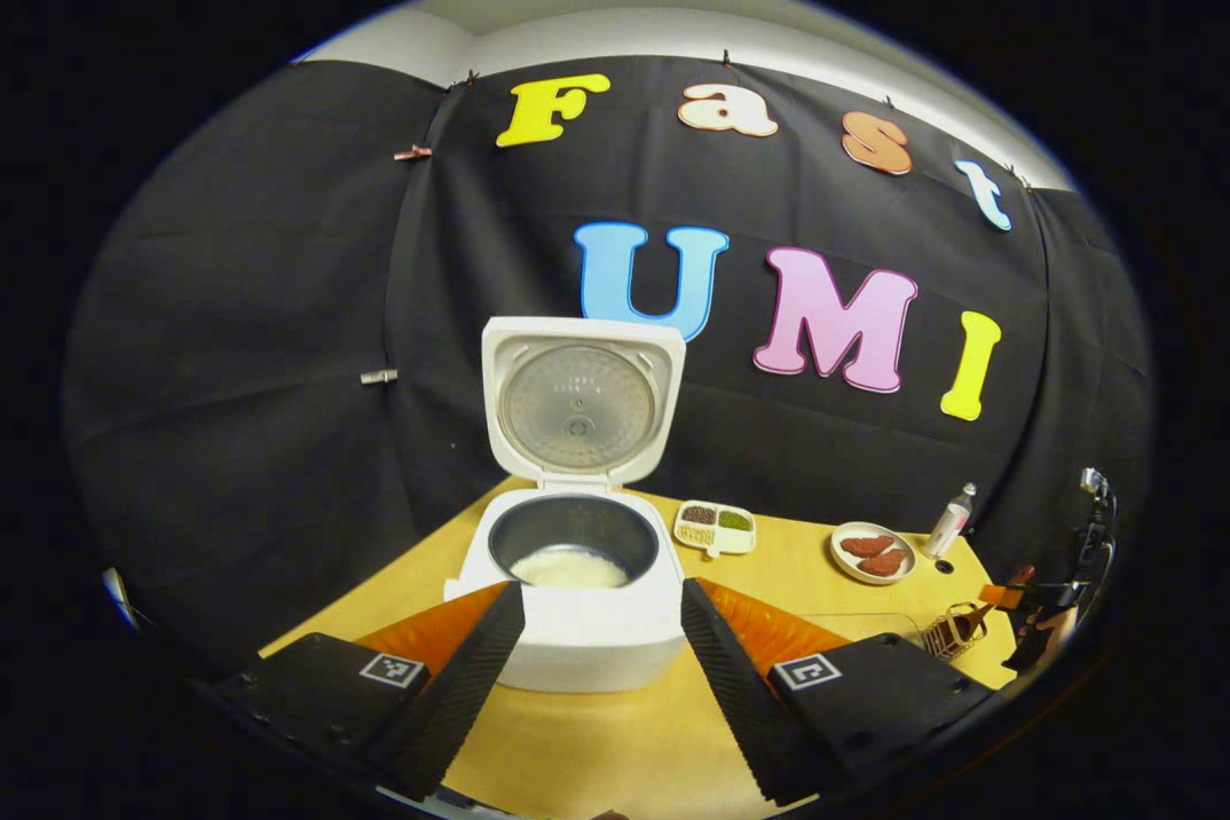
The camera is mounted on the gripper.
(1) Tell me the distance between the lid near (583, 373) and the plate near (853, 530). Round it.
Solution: 26 inches
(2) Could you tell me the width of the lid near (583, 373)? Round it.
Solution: 9 inches
